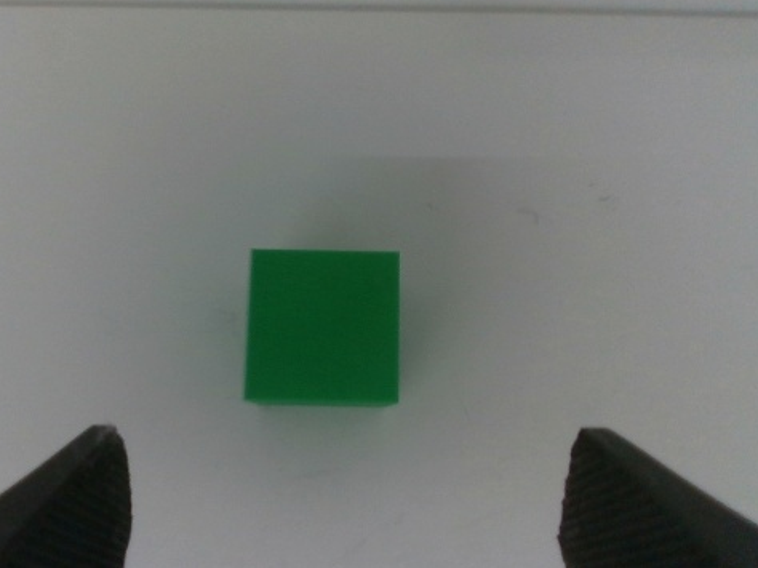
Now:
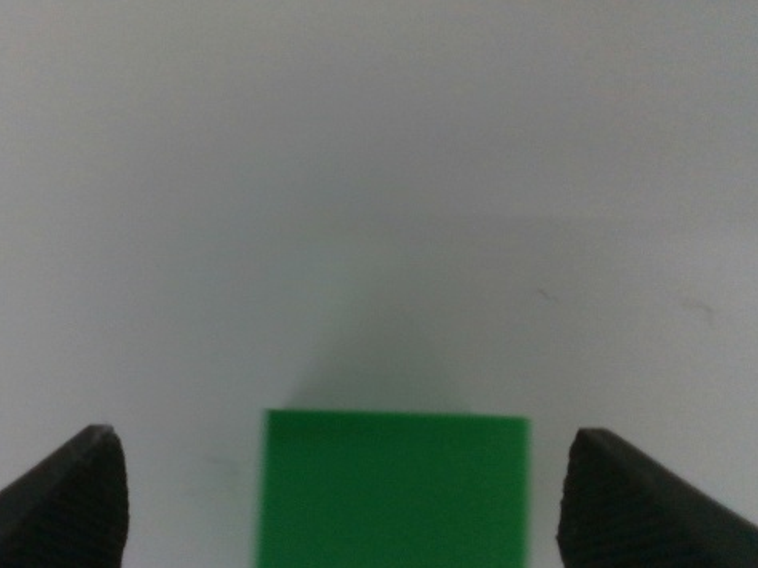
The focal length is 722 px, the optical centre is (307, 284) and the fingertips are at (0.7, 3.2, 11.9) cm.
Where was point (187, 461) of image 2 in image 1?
[204, 313]
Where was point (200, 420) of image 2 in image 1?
[213, 286]
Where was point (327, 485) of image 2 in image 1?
[293, 297]
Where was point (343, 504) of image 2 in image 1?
[303, 307]
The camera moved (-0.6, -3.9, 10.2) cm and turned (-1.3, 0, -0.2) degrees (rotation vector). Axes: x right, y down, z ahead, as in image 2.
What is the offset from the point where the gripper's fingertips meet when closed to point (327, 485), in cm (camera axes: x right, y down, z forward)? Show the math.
Match in image 1: (293, 297)
Lens distortion: small
With the camera's turn undone = (293, 297) rotated by (1.3, 0, 0.2) degrees = (293, 281)
Shift in y = 281 - 485 = -204 px
Pixels from centre = 281 - 284 = -3 px
Depth = (focal length * move down - pixels from centre * move ahead) / shift = (722 * (-3.9) - (-3) * 10.2) / (-204) = (-2815.8 - (-30.6)) / (-204) = -2785.2 / (-204) = 13.7 cm
Right of the camera = (x - centre x) * depth / focal length = (327 - 307) * 13.7 / 722 = 0.4 cm
Down from the camera = (y - centre y) * depth / focal length = (485 - 284) * 13.7 / 722 = 3.8 cm
From the fingertips = (right, down, depth) - fingertips = (0.4, 3.8, 13.7) - (0.7, 3.2, 11.9) = (-0.3, 0.6, 1.8) cm
Is that point where the fingertips would close? no
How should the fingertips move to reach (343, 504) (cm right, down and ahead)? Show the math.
Match in image 1: (303, 307)
Lens distortion: small
With the camera's turn undone = (303, 307) rotated by (1.3, 0, 0.2) degrees = (303, 291)
Shift in y = 291 - 504 = -213 px
Pixels from centre = 291 - 284 = 7 px
Depth = (focal length * move down - pixels from centre * move ahead) / shift = (722 * (-3.9) - 7 * 10.2) / (-213) = (-2815.8 - 71.4) / (-213) = -2887.2 / (-213) = 13.6 cm
Right of the camera = (x - centre x) * depth / focal length = (343 - 307) * 13.6 / 722 = 0.7 cm
Down from the camera = (y - centre y) * depth / focal length = (504 - 284) * 13.6 / 722 = 4.1 cm
From the fingertips = (right, down, depth) - fingertips = (0.7, 4.1, 13.6) - (0.7, 3.2, 11.9) = (0.0, 0.9, 1.7) cm
Is that point where the fingertips would close? maybe
